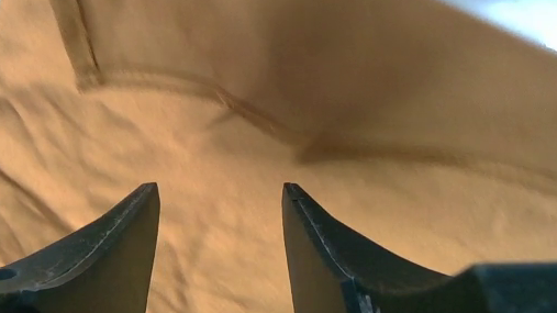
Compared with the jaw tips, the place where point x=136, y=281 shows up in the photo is lower.
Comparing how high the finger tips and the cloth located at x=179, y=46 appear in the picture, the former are lower.
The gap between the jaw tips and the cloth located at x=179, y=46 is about 5.5cm.
